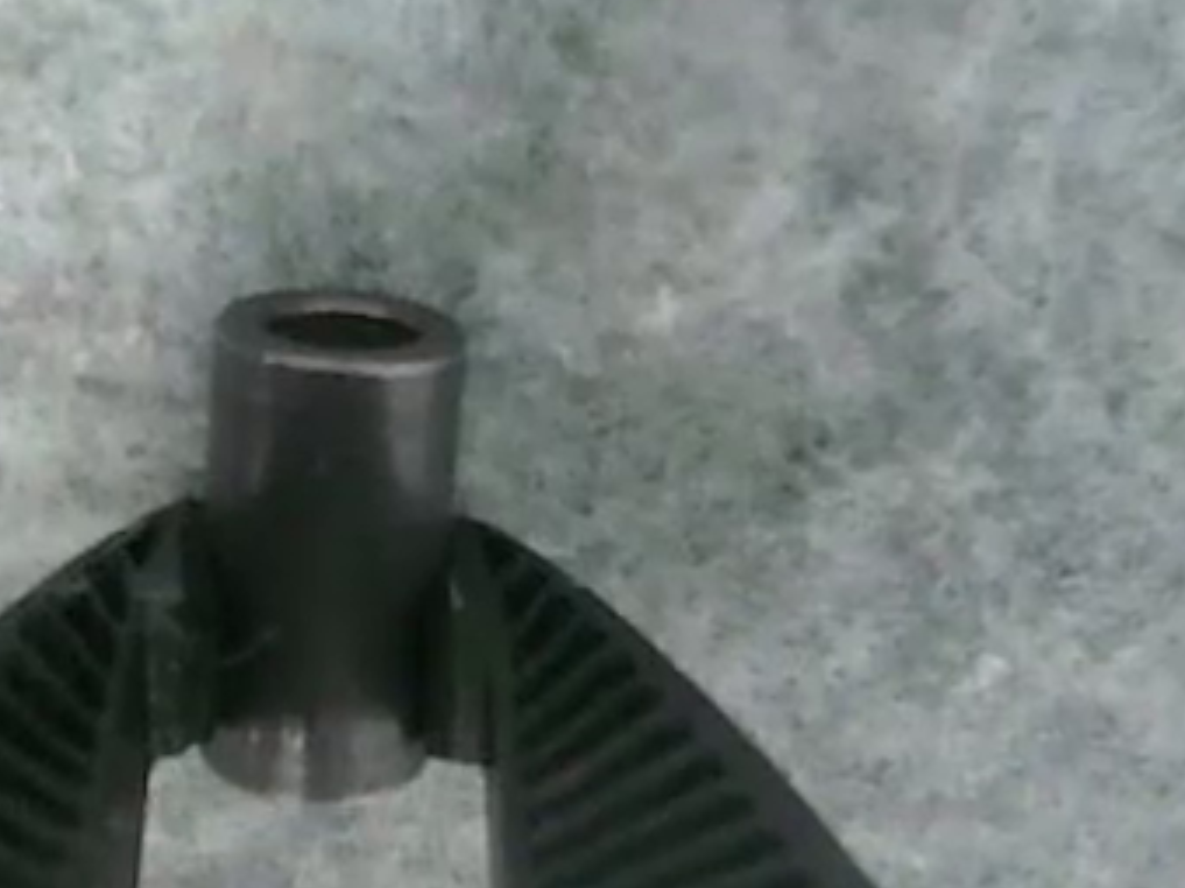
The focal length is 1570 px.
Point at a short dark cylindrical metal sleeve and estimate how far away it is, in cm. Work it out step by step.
Pixel: (337, 386)
Opposite edges: (312, 798), (342, 296)
Size in pixels = √((342 - 312)² + (798 - 296)²) = 503 px
Physical size ≈ 3.8 cm
Distance from the camera = focal length × physical size / size in pixels = 1570 × 3.8 / 503 = 11.9 cm
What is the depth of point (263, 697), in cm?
11.6
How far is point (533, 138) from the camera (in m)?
0.123
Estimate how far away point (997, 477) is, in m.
0.130
